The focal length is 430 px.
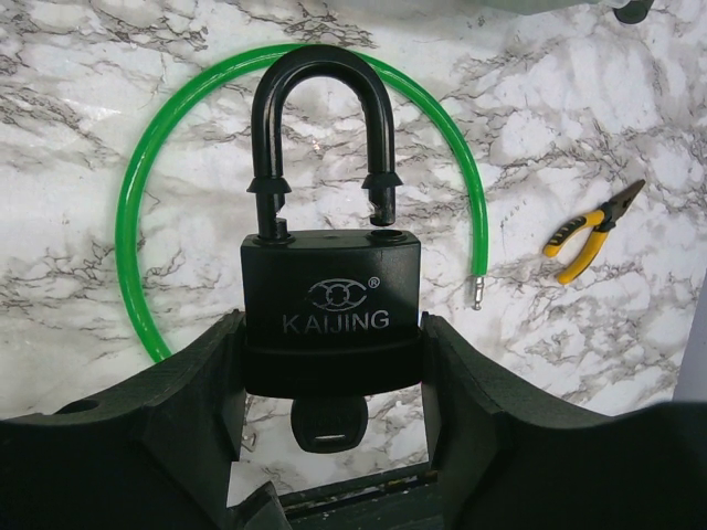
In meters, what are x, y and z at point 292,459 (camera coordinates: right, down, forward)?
(-0.057, 0.165, 0.376)

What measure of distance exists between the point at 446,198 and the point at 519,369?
0.222 metres

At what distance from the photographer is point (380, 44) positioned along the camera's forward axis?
325 millimetres

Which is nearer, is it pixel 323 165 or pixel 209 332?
pixel 209 332

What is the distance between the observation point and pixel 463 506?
8.5 cm

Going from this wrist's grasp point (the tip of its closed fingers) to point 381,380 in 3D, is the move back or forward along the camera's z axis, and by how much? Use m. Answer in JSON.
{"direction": "back", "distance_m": 0.018}

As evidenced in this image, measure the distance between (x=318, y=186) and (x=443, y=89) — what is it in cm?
13.5

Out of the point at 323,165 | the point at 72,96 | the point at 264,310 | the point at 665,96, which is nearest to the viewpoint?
the point at 264,310

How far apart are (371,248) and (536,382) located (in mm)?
446

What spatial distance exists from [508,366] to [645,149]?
0.292 metres

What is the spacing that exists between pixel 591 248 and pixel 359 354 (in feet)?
1.403

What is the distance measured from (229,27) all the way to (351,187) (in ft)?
0.448

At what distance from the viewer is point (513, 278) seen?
44.2 cm

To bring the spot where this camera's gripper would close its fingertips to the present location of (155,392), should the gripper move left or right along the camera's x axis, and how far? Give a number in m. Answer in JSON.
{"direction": "left", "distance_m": 0.031}

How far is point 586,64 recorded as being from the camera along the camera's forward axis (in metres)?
0.419

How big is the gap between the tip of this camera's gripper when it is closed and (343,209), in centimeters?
20.4

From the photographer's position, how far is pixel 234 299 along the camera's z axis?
321 mm

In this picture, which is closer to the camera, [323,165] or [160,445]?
[160,445]

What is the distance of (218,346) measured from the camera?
4.28 inches

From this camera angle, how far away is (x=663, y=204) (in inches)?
20.66

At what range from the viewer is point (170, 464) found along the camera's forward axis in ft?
0.251

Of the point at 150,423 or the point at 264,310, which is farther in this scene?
the point at 264,310

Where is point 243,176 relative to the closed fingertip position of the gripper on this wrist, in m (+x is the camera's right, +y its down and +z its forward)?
(-0.073, -0.085, 0.154)

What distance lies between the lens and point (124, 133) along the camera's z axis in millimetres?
266

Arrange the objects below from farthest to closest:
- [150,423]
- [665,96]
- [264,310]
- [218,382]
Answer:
[665,96] > [264,310] > [218,382] > [150,423]

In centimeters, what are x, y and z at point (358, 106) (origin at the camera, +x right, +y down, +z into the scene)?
(0.1, -12.4, 32.8)

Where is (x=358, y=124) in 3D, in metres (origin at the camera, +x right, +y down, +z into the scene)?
(0.001, -0.112, 0.331)
